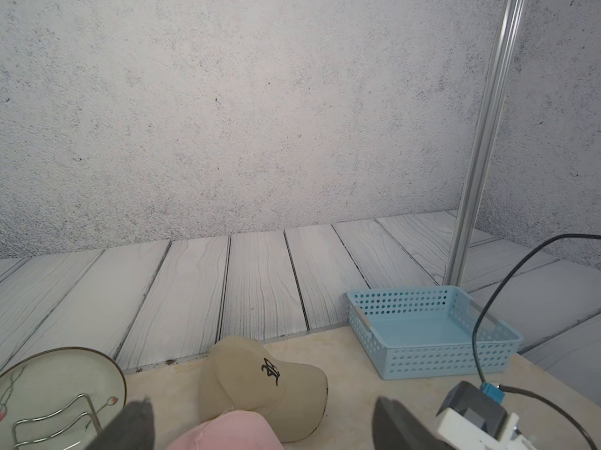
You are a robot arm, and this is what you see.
depth reading for point (423, 7) (centimetres) = 68.5
depth of point (142, 426) (centimetres) = 7.6
distance between point (142, 426) and point (436, 208) (centimetres) = 87.2
